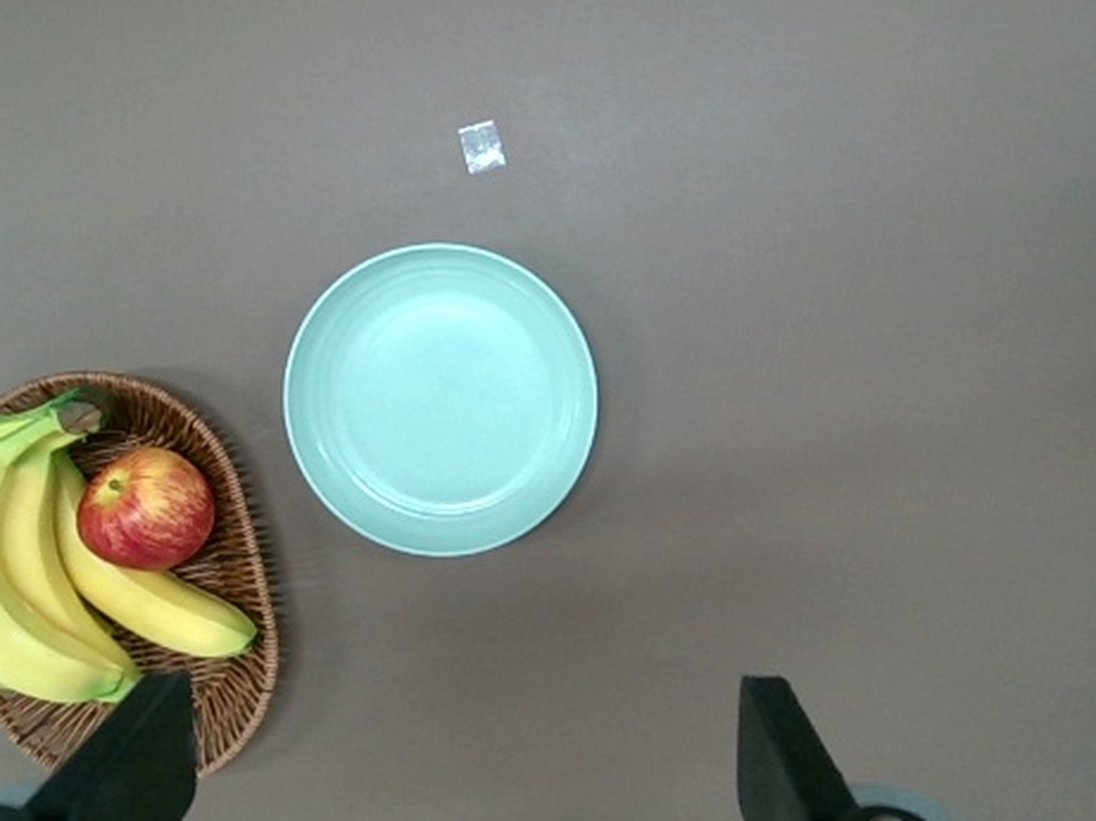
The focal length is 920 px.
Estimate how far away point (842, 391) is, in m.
0.588
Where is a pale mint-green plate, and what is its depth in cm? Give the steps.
Pixel: (438, 384)
Opposite edges: (286, 400), (595, 400)
Size in pixels = 595 - 286 = 309 px
Real size ≈ 19.6 cm
Distance from the camera = focal length · real size / size in pixels = 920 · 19.6 / 309 = 58.4 cm
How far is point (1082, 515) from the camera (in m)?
0.585
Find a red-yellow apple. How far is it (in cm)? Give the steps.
Pixel: (148, 508)
Opposite edges: (79, 509), (212, 509)
Size in pixels = 212 - 79 = 133 px
Real size ≈ 7.8 cm
Distance from the camera = focal length · real size / size in pixels = 920 · 7.8 / 133 = 54.0 cm
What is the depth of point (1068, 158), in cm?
57.0
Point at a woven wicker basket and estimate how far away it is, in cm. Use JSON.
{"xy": [231, 691], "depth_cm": 60.8}
